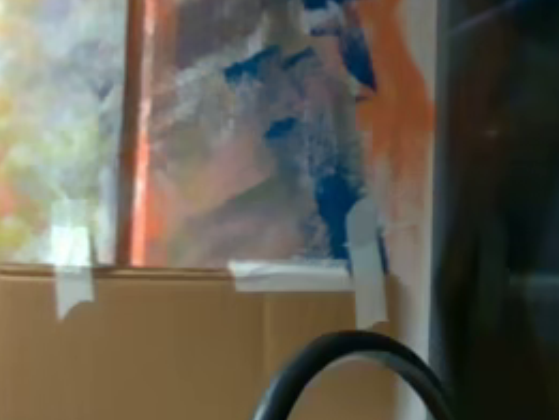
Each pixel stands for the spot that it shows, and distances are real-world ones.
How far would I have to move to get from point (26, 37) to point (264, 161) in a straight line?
~37.4 centimeters
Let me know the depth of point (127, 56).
~97.4 centimeters
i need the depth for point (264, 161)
~103.5 centimeters
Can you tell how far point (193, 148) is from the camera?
~100.2 centimeters
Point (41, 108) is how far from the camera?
~93.5 centimeters
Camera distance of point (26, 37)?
~93.0 centimeters
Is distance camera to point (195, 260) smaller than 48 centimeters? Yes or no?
No
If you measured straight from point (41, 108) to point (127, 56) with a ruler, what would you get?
~14.0 centimeters
